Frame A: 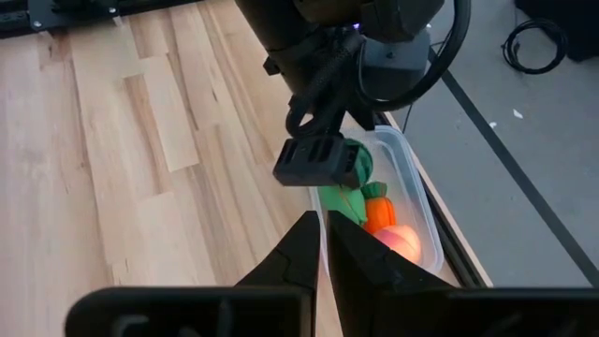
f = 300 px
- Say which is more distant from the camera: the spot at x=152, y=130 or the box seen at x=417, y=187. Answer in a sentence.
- It would be the spot at x=152, y=130.
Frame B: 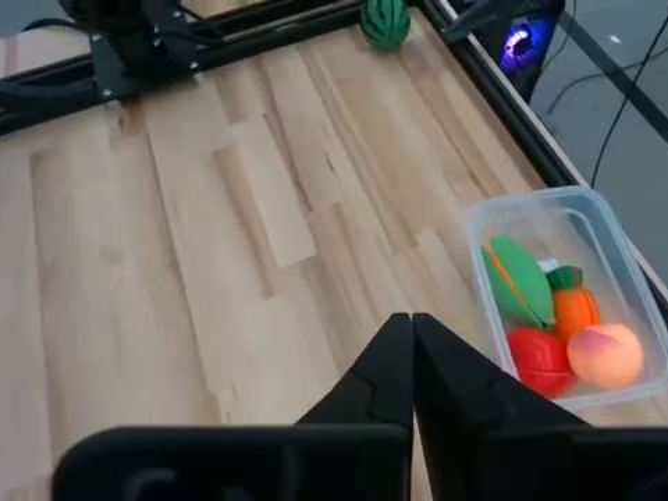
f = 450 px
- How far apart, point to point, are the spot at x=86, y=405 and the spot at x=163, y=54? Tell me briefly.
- Straight line: 40.9 centimeters.
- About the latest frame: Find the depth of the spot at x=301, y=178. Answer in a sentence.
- It's roughly 51.0 centimeters from the lens.
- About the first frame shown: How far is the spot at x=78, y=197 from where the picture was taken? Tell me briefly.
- Roughly 38.2 centimeters.
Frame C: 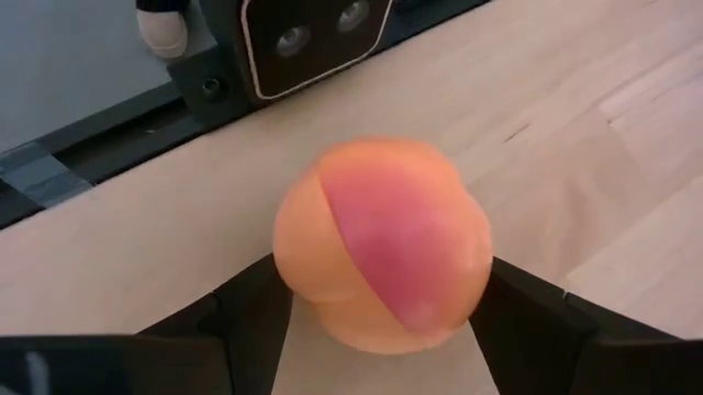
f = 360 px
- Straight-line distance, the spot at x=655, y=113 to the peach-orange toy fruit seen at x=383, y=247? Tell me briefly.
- Roughly 14.4 centimeters.
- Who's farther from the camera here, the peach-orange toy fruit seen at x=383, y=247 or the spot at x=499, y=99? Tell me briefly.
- Farther: the spot at x=499, y=99
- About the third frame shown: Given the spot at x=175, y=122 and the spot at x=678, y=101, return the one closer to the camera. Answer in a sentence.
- The spot at x=175, y=122 is closer to the camera.
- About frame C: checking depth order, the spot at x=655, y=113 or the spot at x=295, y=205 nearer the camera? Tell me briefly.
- The spot at x=295, y=205, it seems.
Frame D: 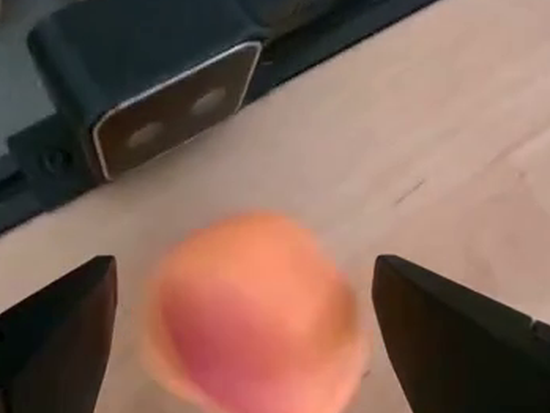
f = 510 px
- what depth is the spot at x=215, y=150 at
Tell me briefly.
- 15.1 centimeters.
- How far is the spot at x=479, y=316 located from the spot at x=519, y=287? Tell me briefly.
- Around 9.9 centimeters.
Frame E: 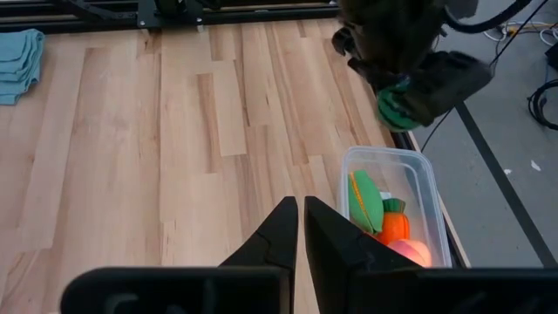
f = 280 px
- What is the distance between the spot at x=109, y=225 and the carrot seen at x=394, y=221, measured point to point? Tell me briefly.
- Roughly 39.5 centimeters.
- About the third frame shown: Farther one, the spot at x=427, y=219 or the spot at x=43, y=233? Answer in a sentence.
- It would be the spot at x=43, y=233.
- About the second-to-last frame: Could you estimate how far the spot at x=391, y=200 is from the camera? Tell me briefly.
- 16.4 centimeters or so.
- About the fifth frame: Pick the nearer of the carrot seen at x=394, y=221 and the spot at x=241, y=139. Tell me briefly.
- The carrot seen at x=394, y=221.
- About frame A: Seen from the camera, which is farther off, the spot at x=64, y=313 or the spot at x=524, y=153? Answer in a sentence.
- The spot at x=524, y=153 is further.
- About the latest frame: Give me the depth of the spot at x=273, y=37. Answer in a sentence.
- That's 58.6 centimeters.
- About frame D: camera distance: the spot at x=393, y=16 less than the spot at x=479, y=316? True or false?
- false
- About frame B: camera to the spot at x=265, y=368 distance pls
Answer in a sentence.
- Its depth is about 41.8 centimeters.
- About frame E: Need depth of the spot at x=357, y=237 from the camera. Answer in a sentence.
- The depth is 7.2 centimeters.
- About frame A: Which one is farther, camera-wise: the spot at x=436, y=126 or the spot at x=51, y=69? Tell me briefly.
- Probably the spot at x=436, y=126.
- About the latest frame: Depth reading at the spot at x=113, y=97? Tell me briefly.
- Roughly 49.0 centimeters.
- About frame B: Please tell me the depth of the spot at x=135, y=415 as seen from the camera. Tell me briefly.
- Roughly 41.2 centimeters from the viewpoint.
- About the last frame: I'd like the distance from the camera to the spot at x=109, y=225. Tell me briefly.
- 39.4 centimeters or so.
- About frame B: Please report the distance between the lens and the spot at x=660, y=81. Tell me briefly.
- About 154.6 centimeters.
